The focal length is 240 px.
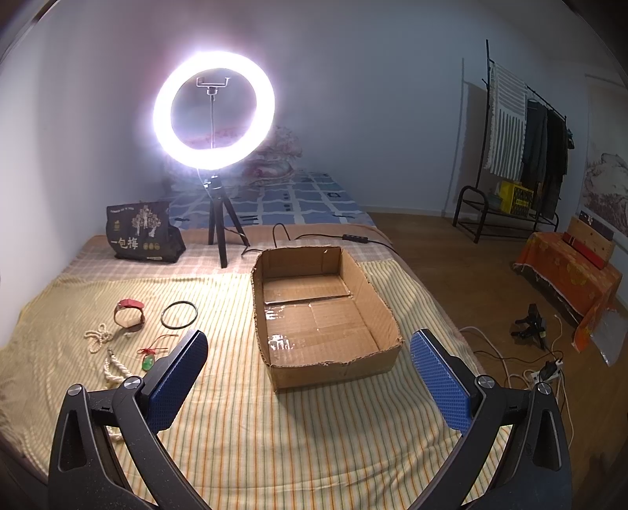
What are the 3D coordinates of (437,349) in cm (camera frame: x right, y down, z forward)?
(5.3, 3.7, 8.5)

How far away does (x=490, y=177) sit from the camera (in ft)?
5.631

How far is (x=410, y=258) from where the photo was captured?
1282mm

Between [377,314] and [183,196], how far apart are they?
44.08 inches

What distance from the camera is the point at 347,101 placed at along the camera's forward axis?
144.3 cm

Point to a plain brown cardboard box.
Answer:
[387, 314]

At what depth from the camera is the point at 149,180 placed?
993 mm

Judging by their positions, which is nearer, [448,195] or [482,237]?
[482,237]

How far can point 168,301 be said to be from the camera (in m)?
0.395

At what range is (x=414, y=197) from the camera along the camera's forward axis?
1885mm

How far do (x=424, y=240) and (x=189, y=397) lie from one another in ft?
5.213

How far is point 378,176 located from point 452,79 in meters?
1.170

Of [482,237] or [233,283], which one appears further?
[482,237]

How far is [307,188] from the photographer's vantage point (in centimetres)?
123.0

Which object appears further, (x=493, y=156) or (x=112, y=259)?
(x=493, y=156)

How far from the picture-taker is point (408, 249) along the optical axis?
1.371 metres

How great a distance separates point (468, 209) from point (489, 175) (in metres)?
0.408

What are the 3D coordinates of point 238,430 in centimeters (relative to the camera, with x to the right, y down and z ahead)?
(-7.9, 19.2, 21.5)
